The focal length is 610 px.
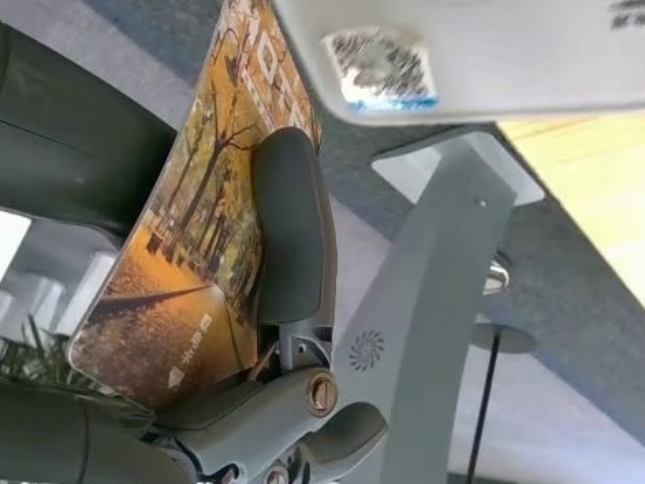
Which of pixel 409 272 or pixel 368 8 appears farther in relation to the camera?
pixel 409 272

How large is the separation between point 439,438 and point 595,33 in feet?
3.889

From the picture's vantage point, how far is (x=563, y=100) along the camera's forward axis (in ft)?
0.455

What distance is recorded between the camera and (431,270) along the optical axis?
4.275ft

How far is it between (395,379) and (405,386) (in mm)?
24

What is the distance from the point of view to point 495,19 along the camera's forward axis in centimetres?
12.5

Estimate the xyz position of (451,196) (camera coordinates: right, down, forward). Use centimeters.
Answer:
(27.8, -9.8, 137.8)

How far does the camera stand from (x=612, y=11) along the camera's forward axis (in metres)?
0.118

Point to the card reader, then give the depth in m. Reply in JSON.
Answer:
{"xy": [500, 17], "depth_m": 0.124}

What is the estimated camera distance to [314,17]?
0.447 feet

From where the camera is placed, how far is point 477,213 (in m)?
1.434

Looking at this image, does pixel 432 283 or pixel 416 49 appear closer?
pixel 416 49

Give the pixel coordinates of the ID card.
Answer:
(207, 220)

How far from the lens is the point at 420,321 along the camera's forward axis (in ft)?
4.124

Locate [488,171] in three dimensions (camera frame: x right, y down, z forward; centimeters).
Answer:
(37.5, -15.9, 145.3)

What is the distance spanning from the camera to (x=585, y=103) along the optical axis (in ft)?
0.453
